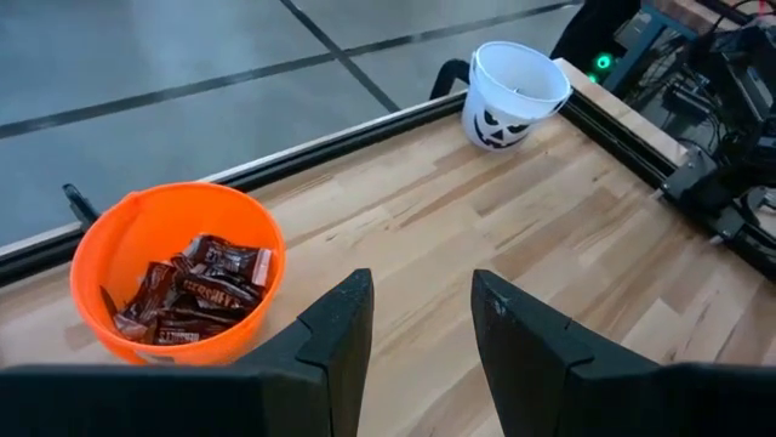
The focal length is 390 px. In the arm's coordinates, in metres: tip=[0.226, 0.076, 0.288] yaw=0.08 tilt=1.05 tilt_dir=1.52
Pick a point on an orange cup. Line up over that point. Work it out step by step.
Orange cup: pixel (176, 273)
Spot straight below the gripper: below the image
Error right in the image ≈ -0.140 m
Error up in the image ≈ 0.112 m
Image right, in the arm's axes = (cos(yaw), sin(yaw)) = (cos(0.08), sin(0.08)) = (0.997, 0.080)
Image up, in the arm's axes = (-sin(yaw), cos(yaw)) = (-0.080, 0.997)
Move = error right * image right + error up * image up = -0.140 * (0.997, 0.080) + 0.112 * (-0.080, 0.997) = (-0.149, 0.100) m
Goal = tip + move = (0.226, 0.076) + (-0.149, 0.100) = (0.077, 0.176) m
Distance to move = sqrt((-0.149)^2 + 0.100^2) = 0.179 m
Lined up before moving (within 0.02 m)? 0.179 >= 0.02, so no
